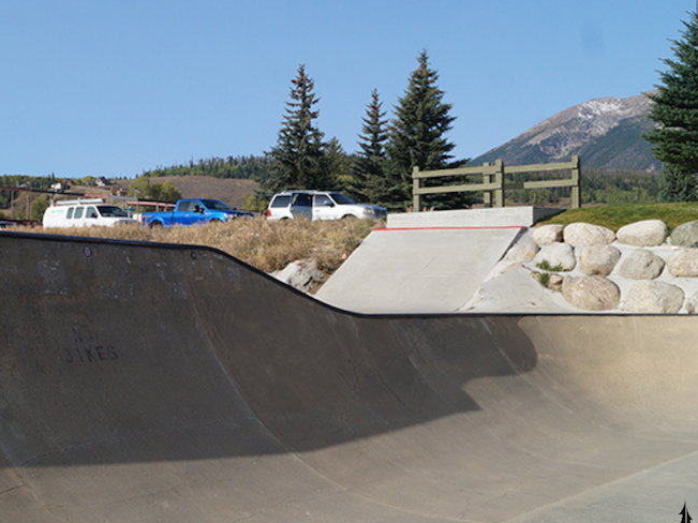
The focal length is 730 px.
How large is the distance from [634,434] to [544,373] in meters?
1.38

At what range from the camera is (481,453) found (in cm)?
688

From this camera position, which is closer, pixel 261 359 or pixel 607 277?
pixel 261 359

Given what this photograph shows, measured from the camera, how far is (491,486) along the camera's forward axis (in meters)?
6.06

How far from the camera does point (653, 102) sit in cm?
2457

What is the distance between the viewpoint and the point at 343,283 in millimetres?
15290

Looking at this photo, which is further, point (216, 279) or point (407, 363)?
point (407, 363)

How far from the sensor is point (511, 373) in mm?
9245

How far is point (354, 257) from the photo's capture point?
54.0ft

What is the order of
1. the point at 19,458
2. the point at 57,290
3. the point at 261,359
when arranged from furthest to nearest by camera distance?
the point at 261,359 → the point at 57,290 → the point at 19,458

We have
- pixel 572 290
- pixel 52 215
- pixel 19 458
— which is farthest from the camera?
pixel 52 215

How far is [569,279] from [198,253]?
9.23m

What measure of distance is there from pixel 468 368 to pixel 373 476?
322 cm

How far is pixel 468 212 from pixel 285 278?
14.2 ft

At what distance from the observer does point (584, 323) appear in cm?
1050

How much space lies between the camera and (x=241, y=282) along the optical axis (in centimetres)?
698

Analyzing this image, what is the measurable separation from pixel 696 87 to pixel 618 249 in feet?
40.7

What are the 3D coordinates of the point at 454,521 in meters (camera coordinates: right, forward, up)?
(0.69, 5.14, -1.75)

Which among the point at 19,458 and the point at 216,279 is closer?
the point at 19,458

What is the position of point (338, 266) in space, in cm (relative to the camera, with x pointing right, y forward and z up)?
(-28, 1681, -10)

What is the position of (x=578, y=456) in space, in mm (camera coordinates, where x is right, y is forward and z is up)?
(2142, 7386, -1839)

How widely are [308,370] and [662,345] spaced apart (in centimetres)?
557

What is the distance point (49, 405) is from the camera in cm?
452
